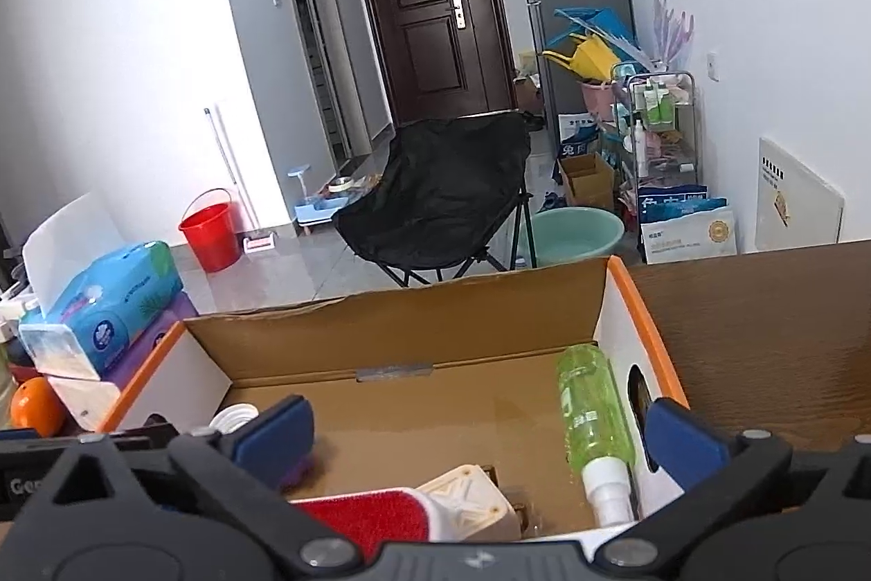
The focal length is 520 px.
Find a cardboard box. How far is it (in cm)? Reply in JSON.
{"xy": [589, 178], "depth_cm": 202.0}
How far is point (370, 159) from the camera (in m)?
3.700
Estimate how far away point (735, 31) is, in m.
1.192
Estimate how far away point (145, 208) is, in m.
2.689
